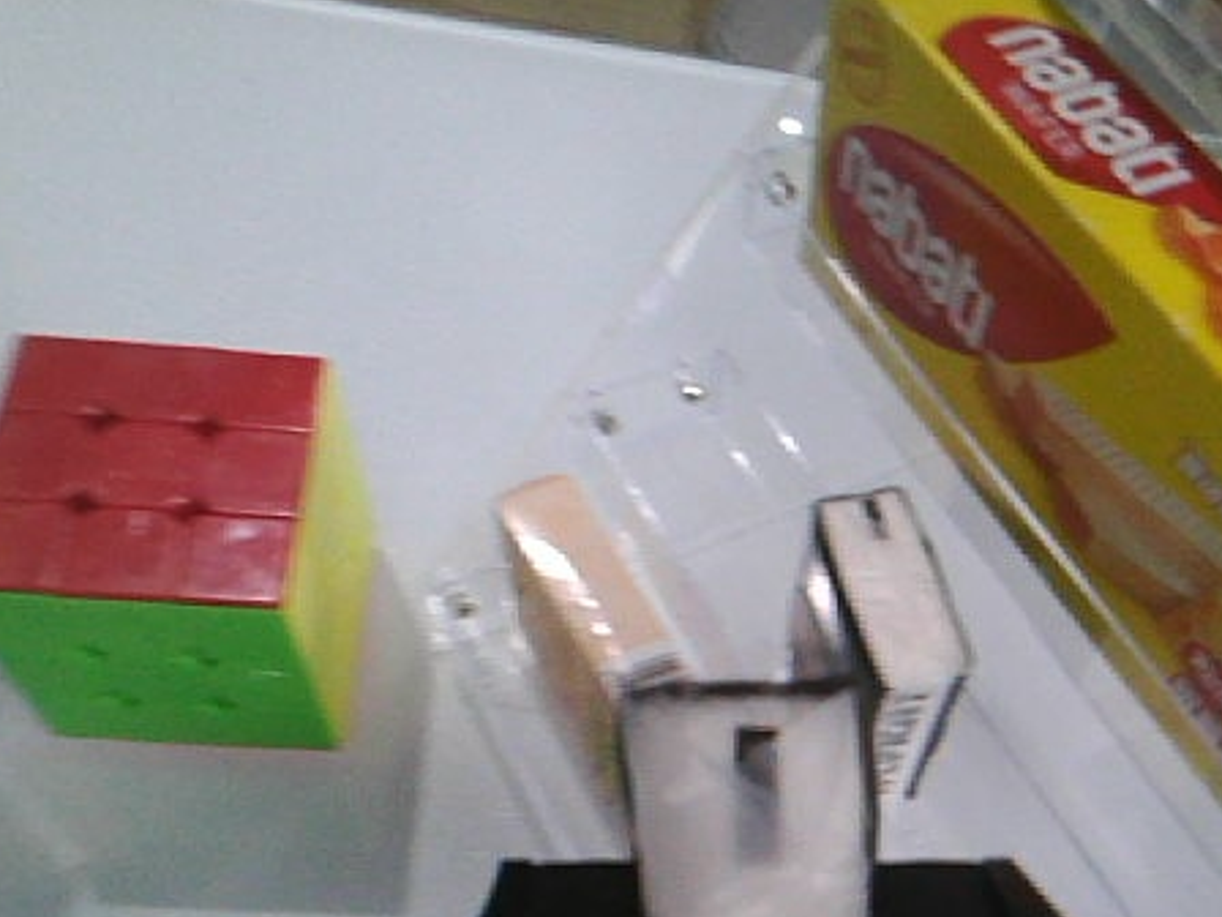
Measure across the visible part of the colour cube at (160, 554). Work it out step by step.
True size ≈ 12.2 cm
Edge pixels: (147, 737), (176, 348)
Size in pixels = √((176 - 147)² + (737 - 348)²) = 390 px
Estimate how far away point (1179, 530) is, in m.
0.275
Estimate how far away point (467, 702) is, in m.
0.456
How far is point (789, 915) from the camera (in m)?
0.101
